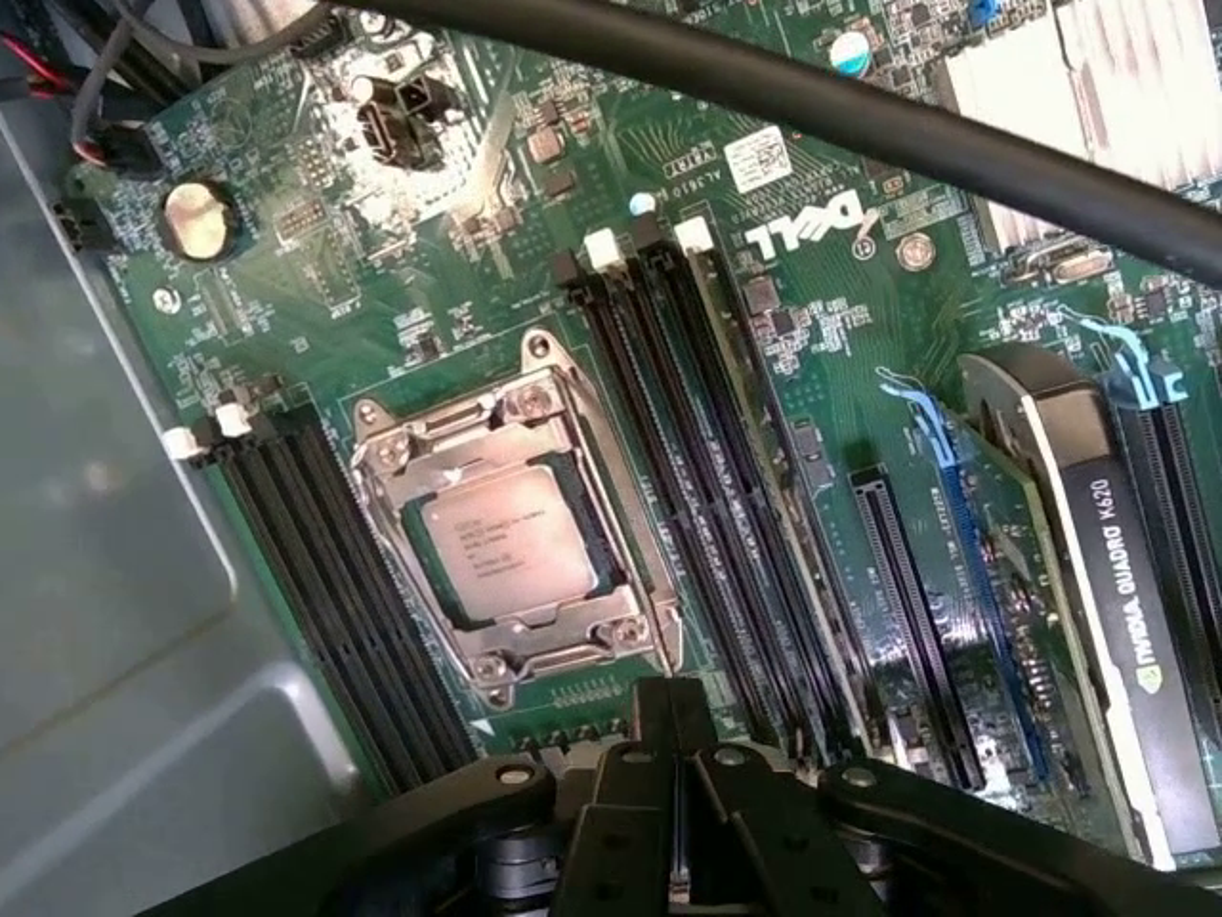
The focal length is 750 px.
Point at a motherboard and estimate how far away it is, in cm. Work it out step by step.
Location: (579, 381)
Edge pixels: (161, 382), (1207, 482)
Span in pixels = √((1207 − 161)² + (482 − 382)²) = 1051 px
True span ≈ 28.1 cm
Distance from the camera = focal length × true span ÷ span in pixels = 750 × 28.1 ÷ 1051 = 20.1 cm
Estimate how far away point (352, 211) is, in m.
0.199
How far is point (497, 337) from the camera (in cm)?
20.0
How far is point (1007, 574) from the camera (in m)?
0.151
